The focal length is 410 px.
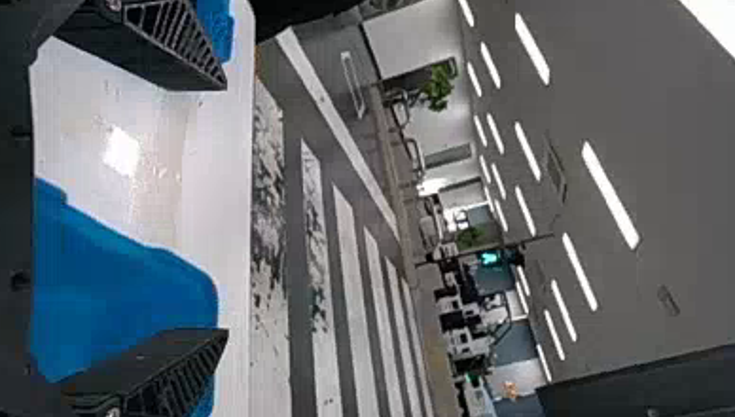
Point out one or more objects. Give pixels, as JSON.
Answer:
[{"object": "green plant", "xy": [438, 86]}]

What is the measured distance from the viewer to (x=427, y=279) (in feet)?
22.822

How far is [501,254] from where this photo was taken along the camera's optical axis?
22.458 ft

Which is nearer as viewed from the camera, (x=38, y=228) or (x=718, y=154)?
(x=38, y=228)

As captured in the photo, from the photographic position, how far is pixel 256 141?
258.7 cm

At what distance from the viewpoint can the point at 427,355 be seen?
632.3 centimetres

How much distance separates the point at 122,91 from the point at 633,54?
3698 millimetres

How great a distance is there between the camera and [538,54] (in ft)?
17.303

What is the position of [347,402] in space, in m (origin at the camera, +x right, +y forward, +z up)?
(-0.136, 2.837, -1.341)

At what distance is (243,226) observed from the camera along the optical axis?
24.86 inches

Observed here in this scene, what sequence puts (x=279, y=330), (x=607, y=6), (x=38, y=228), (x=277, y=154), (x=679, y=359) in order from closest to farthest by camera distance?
(x=38, y=228) < (x=679, y=359) < (x=279, y=330) < (x=277, y=154) < (x=607, y=6)

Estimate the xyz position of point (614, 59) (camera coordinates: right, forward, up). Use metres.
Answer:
(2.113, 3.431, 1.273)

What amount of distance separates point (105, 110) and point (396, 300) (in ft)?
17.176

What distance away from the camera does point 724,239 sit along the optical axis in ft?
8.620

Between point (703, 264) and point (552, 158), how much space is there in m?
3.360

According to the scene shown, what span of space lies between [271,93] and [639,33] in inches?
108.71

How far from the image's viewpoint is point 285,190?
279.8 cm

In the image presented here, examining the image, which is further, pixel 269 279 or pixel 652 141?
pixel 652 141
